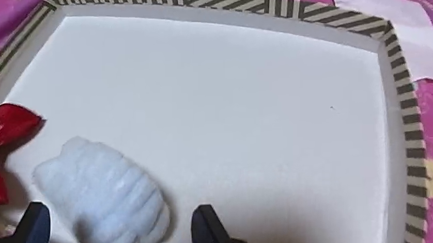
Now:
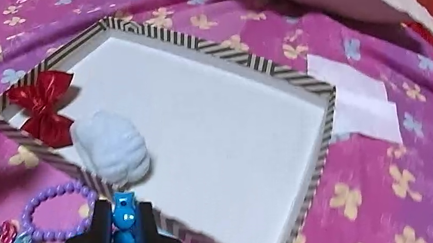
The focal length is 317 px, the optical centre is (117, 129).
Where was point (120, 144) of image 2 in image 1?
[116, 202]
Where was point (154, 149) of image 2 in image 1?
[168, 180]
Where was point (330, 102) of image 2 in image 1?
[389, 44]
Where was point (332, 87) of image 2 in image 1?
[386, 22]
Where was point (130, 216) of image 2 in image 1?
moved
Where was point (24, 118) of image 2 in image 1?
out of view
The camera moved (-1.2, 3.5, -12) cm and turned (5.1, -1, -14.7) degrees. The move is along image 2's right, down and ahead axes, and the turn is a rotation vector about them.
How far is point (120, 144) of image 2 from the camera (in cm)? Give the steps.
In image 1: (116, 202)
Lens distortion: small
Without the rotation = (116, 202) rotated by (-5.1, 1, 14.7) degrees = (99, 230)
Shift in y = 230 - 144 = 86 px
Pixels from centre = 230 - 129 = 101 px
Depth = (focal length * move down - pixels from centre * move ahead) / shift = (317 * 3.5 - 101 * (-12)) / 86 = (1109.5 - (-1212)) / 86 = 2321.5 / 86 = 27.0 cm
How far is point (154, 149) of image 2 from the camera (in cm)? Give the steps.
In image 1: (168, 180)
Lens distortion: small
Without the rotation = (168, 180) rotated by (-5.1, 1, 14.7) degrees = (156, 222)
Shift in y = 222 - 149 = 73 px
Pixels from centre = 222 - 129 = 93 px
Depth = (focal length * move down - pixels from centre * move ahead) / shift = (317 * 3.5 - 93 * (-12)) / 73 = (1109.5 - (-1116)) / 73 = 2225.5 / 73 = 30.5 cm
